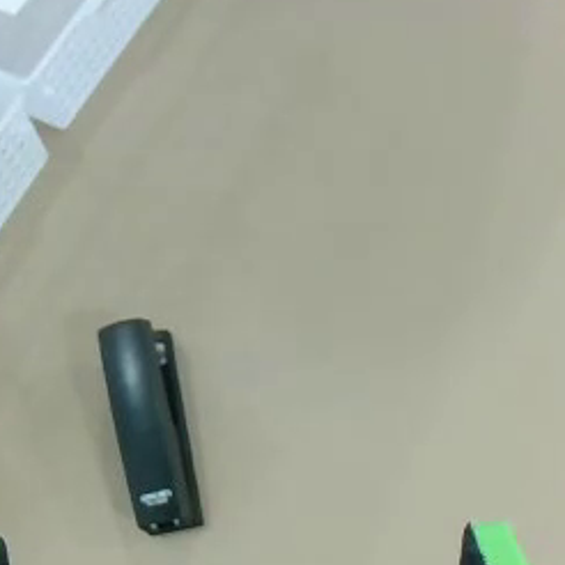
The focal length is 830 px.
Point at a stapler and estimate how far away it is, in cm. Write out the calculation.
Pixel: (150, 426)
Edge pixels: (132, 321), (168, 531)
Size in the image = √((168 - 132)² + (531 - 321)²) = 213 px
Real size ≈ 11.5 cm
Depth = focal length × real size / size in the image = 830 × 11.5 / 213 = 44.8 cm
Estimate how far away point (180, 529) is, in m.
0.443
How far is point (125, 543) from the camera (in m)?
0.463
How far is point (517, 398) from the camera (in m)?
0.446
